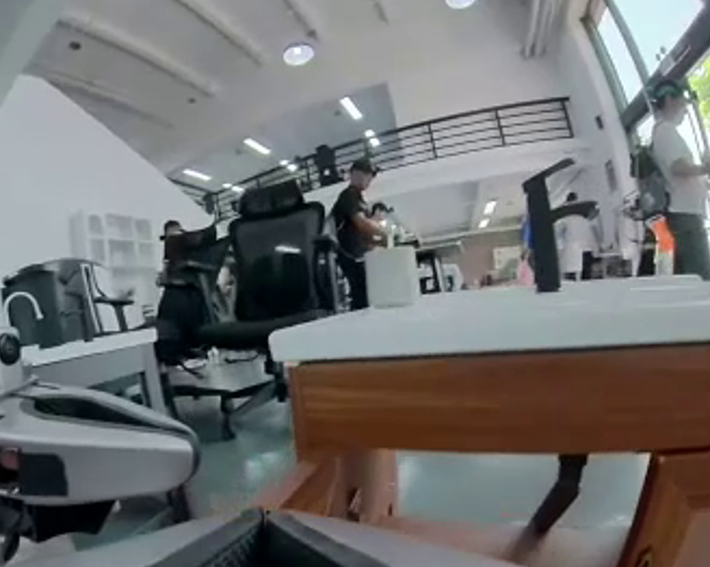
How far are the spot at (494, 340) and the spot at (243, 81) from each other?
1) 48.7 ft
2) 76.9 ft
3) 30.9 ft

3)

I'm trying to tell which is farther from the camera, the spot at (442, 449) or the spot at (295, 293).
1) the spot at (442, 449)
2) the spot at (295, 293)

2)

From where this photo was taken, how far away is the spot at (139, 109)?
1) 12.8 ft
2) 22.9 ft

2)

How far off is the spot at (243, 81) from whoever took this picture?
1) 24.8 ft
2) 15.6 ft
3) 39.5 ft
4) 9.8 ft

1)

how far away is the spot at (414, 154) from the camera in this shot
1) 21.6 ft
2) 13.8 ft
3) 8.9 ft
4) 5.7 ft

1)

